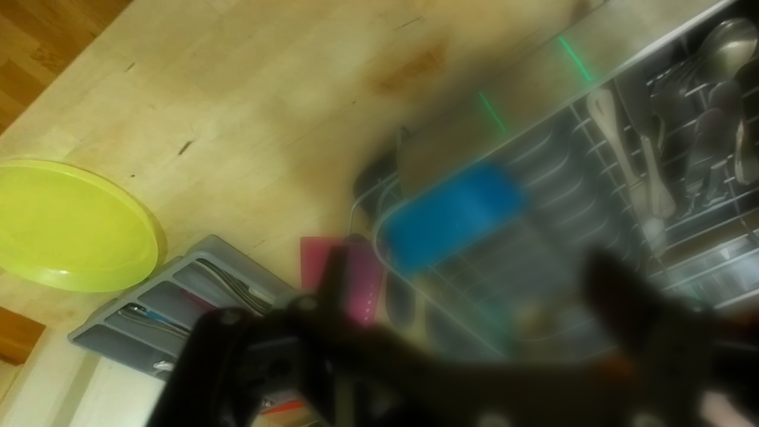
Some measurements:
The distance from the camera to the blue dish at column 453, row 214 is 11.9 inches.
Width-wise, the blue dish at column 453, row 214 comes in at 1.9 inches.
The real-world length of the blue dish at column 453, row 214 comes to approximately 4.0 inches.
